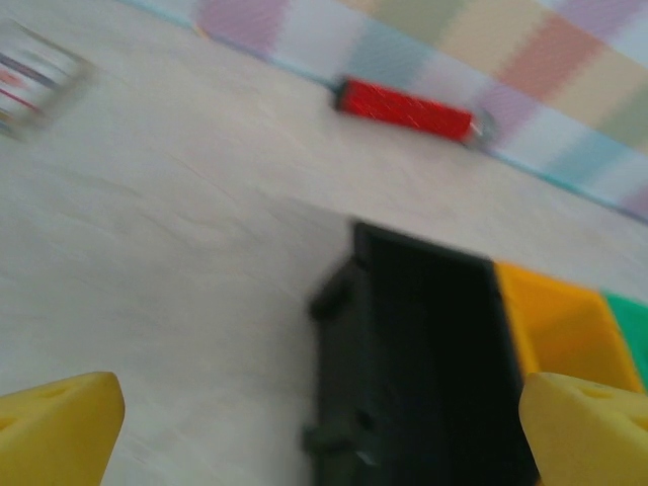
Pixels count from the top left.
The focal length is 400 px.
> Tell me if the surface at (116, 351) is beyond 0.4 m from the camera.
nope
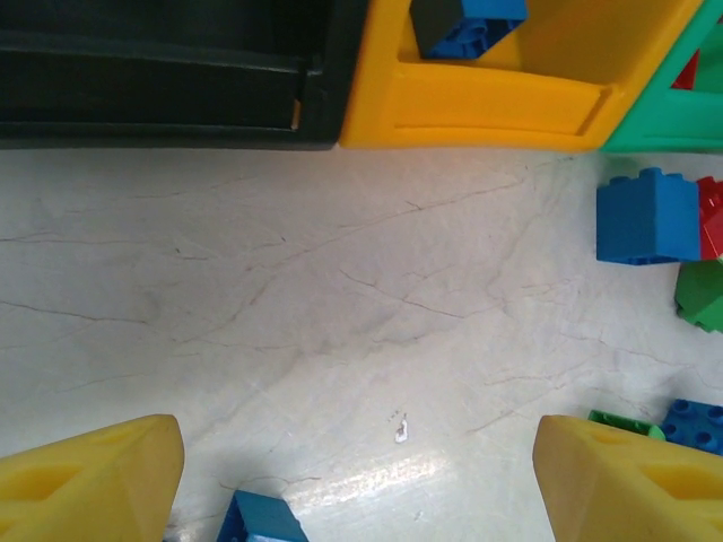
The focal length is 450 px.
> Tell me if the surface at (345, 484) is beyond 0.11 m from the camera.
yep
